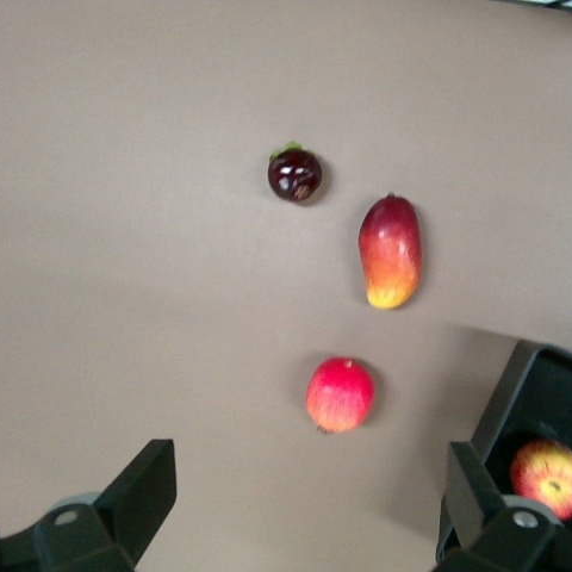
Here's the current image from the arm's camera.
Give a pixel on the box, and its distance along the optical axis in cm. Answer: <515, 393>, 43 centimetres
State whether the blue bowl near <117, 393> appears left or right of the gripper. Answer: Not found.
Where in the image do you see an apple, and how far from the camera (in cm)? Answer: <549, 477>, 46 centimetres
